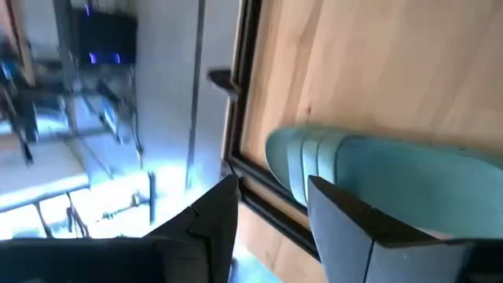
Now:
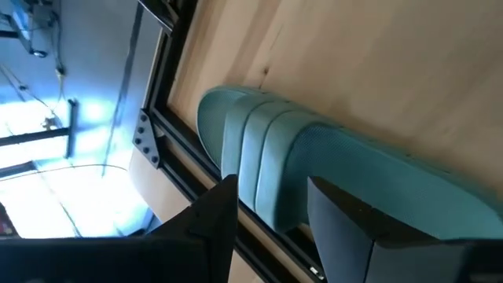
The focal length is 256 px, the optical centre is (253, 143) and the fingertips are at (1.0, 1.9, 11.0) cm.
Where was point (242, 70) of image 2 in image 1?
[292, 113]
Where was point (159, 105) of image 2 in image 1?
[235, 153]
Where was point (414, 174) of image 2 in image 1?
[438, 156]
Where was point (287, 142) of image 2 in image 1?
[332, 156]
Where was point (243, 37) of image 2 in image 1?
[288, 90]
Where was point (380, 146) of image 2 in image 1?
[405, 142]
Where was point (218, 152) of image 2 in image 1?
[287, 176]
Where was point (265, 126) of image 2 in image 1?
[315, 148]
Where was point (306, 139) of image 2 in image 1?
[346, 150]
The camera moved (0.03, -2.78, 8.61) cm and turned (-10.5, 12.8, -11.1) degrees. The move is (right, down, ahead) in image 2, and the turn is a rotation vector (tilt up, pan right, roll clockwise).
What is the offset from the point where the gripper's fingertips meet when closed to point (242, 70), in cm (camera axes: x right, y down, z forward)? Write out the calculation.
Match in image 1: (292, 113)
Lens distortion: small
With the camera's turn undone = (292, 113) rotated by (10.5, -12.8, 11.1) degrees = (245, 67)
Disparity in x = 245 - 242 = 3 px, too small to triangulate
Depth ≈ 26.1 cm
Right of the camera = (x - centre x) * depth / focal length = (242 - 253) * 26.1 / 256 = -1.1 cm
Down from the camera = (y - centre y) * depth / focal length = (70 - 143) * 26.1 / 256 = -7.4 cm
From the fingertips = (right, down, depth) - fingertips = (-1.1, -7.4, 26.1) - (1.0, 1.9, 11.0) = (-2.1, -9.3, 15.1) cm
Would closing now pinch that exact spot? no
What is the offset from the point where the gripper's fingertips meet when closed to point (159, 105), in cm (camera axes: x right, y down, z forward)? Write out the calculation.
Match in image 1: (235, 153)
Lens distortion: small, but there's too little parallax to triangulate reliably
Depth ≈ 33.2 cm
Right of the camera = (x - centre x) * depth / focal length = (159 - 253) * 33.2 / 256 = -12.2 cm
Down from the camera = (y - centre y) * depth / focal length = (105 - 143) * 33.2 / 256 = -4.9 cm
From the fingertips = (right, down, depth) - fingertips = (-12.2, -4.9, 33.2) - (1.0, 1.9, 11.0) = (-13.2, -6.8, 22.2) cm
Would closing now pinch that exact spot? no
